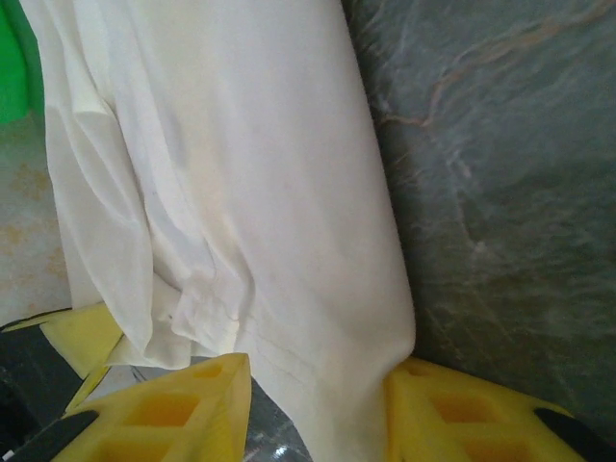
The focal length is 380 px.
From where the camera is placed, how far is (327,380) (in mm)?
96

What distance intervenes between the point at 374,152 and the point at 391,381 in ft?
0.157

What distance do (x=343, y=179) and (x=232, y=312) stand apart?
0.265ft

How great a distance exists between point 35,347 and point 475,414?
0.699 ft

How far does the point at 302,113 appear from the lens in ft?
0.253

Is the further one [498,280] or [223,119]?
[223,119]

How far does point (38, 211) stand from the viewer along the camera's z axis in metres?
0.603

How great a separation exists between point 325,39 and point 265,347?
0.092 metres

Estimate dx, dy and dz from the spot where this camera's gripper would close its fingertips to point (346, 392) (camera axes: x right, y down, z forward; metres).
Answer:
(0.008, 0.004, -0.004)

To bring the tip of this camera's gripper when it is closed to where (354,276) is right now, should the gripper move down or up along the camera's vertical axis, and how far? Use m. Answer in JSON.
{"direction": "up", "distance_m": 0.025}

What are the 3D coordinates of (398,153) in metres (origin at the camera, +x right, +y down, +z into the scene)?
(0.016, -0.014, 0.071)

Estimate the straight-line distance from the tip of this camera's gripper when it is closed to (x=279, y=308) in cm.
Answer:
2.2

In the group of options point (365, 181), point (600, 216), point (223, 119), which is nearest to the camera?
point (600, 216)

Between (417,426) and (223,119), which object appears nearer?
(417,426)

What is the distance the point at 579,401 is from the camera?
0.197 feet

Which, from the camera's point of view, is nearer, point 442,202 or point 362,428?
point 442,202

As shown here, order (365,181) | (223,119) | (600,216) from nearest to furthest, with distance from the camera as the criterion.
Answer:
1. (600,216)
2. (365,181)
3. (223,119)

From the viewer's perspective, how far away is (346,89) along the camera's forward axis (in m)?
0.071

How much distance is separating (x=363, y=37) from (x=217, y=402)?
7.1cm

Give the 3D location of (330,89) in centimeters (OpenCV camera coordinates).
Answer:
(0.4, -2.6, 7.2)

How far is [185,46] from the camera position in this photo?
0.101 meters

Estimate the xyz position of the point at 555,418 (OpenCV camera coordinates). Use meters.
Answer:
(0.039, 0.031, 0.060)

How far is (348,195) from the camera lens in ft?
0.251

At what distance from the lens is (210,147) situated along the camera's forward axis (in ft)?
0.362

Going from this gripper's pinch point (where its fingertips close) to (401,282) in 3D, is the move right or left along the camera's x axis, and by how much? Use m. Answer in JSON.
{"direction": "right", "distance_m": 0.018}

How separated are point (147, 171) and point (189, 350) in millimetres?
89

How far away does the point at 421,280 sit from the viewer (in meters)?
0.078
